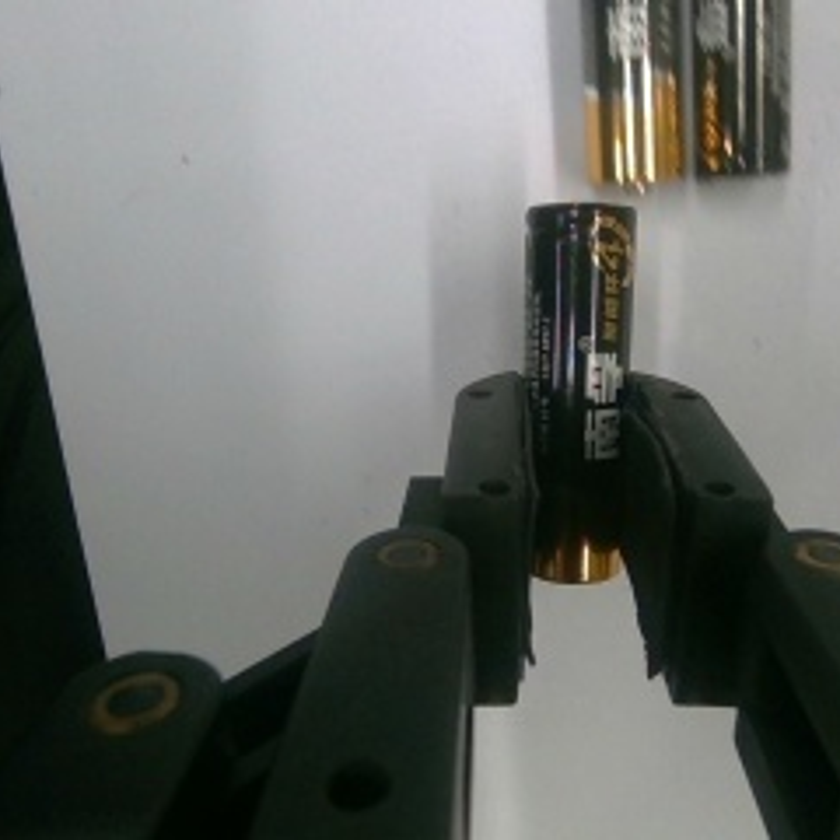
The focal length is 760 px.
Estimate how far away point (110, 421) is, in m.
0.130
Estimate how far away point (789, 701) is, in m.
0.069
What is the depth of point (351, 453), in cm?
13.2
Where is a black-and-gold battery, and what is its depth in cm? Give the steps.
Pixel: (740, 57)
Opposite edges: (694, 89), (785, 89)
Span in the image = 785 - 694 = 91 px
Physical span ≈ 1.3 cm
Distance = focal length * physical span / span in the image = 760 * 1.3 / 91 = 10.9 cm
